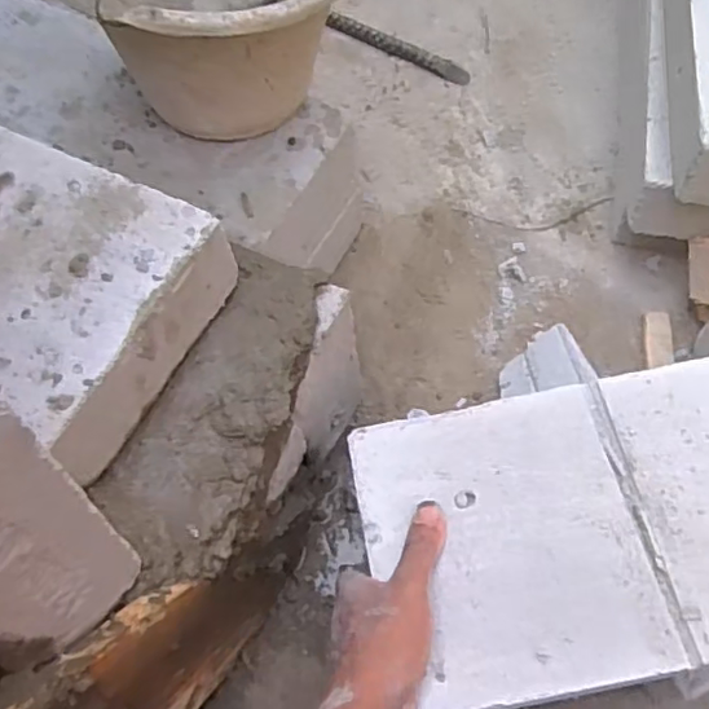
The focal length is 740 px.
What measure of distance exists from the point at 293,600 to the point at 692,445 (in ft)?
1.183

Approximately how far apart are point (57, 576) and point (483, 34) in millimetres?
936

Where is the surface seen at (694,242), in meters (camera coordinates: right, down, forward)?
(0.333, -0.110, 0.717)

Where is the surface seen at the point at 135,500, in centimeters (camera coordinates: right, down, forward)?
(-14.1, 9.3, 48.3)

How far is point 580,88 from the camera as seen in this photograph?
94.9cm

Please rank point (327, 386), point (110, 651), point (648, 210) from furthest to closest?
point (648, 210) → point (327, 386) → point (110, 651)

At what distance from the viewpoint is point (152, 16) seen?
0.526 meters

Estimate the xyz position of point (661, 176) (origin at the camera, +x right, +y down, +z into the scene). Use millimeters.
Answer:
(286, -166, 676)

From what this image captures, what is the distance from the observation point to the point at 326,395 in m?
0.633

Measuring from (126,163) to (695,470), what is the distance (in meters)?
0.552

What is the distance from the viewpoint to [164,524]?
477 mm

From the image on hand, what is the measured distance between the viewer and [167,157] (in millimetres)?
694

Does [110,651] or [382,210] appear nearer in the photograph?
[110,651]

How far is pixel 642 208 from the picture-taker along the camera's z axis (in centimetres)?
70.9

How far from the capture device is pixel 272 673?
0.653 meters

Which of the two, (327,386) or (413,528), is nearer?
(413,528)

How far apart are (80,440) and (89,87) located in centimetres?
45.9

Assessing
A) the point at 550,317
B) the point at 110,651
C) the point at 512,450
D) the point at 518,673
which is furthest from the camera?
the point at 550,317

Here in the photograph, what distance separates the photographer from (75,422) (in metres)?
0.439

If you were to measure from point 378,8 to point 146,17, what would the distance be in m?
0.621

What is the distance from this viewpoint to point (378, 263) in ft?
2.732

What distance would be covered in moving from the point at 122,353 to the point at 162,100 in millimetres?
319

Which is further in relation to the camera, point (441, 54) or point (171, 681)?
point (441, 54)
